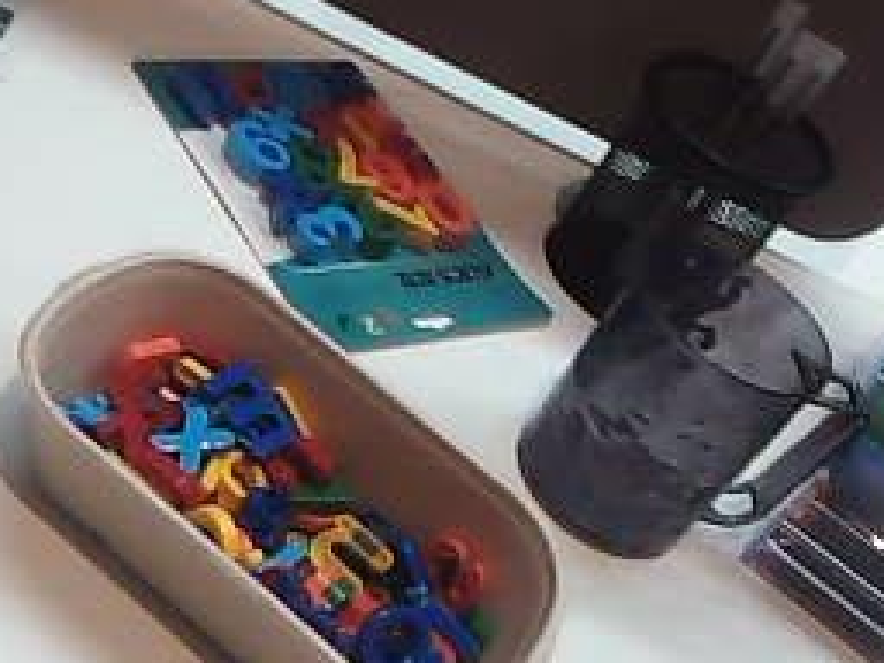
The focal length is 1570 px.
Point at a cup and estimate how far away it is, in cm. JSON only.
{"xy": [695, 374], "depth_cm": 54.2}
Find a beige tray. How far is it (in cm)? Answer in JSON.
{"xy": [405, 471], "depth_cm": 53.3}
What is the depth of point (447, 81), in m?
0.80
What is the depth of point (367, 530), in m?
0.52
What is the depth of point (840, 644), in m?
0.61
